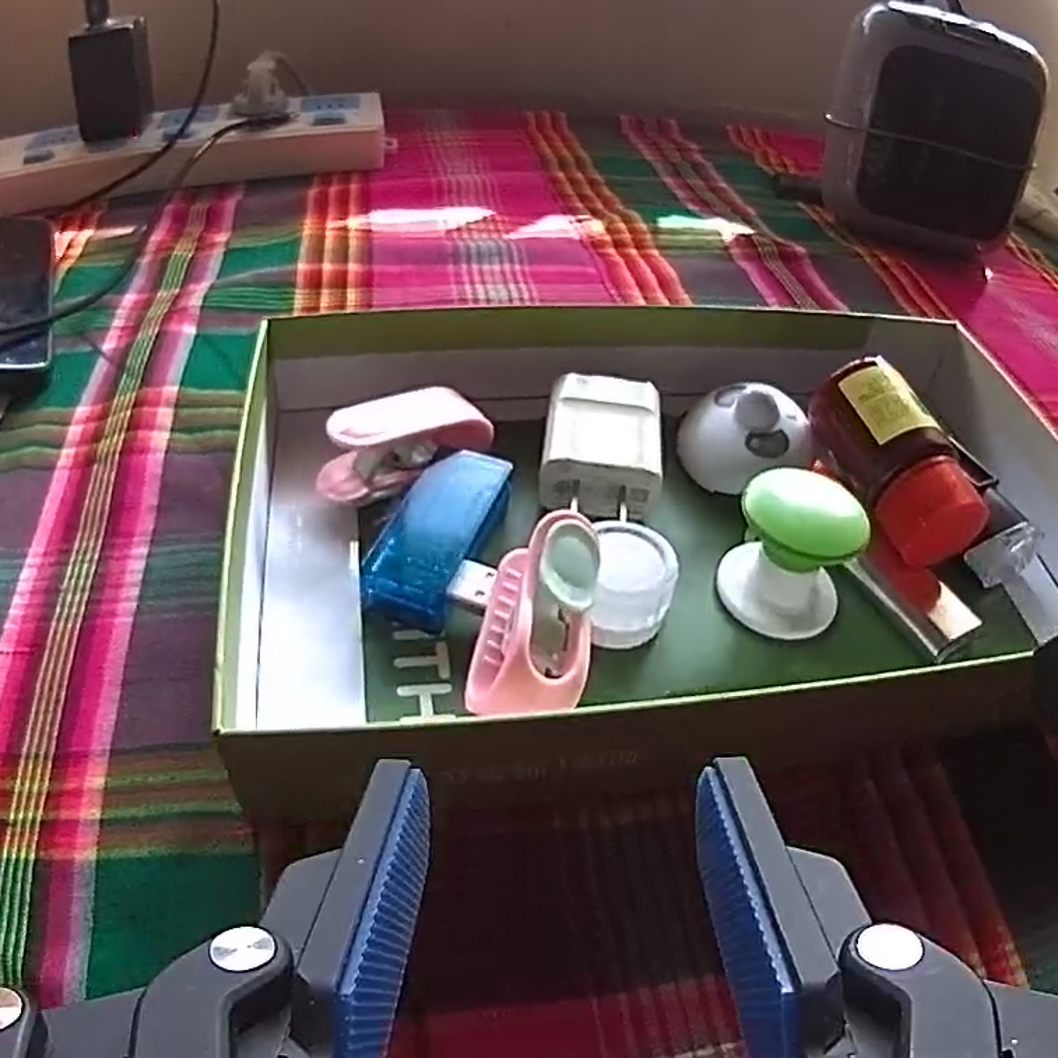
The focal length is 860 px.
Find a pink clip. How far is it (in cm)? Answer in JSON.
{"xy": [399, 435], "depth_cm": 22.3}
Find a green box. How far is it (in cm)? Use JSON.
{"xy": [685, 712], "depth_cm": 16.0}
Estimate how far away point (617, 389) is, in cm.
25.2
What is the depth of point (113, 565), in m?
0.215
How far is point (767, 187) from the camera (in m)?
0.469
